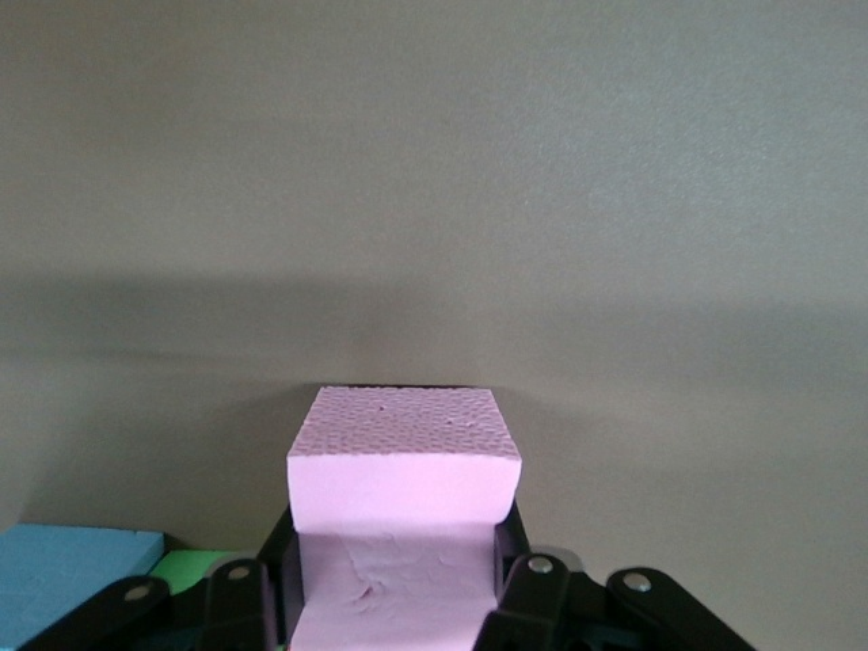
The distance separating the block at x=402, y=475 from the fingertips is 4 cm.
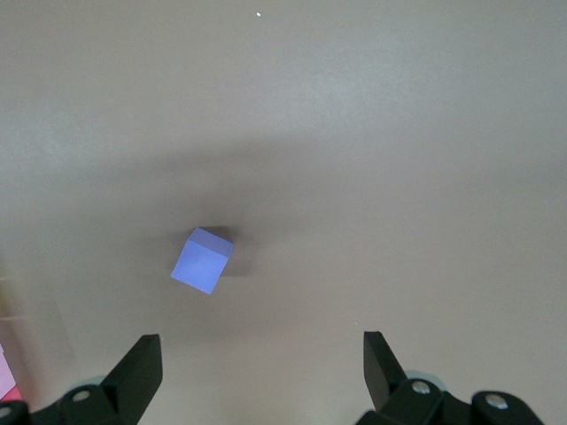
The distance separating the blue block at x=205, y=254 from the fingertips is 31 cm.
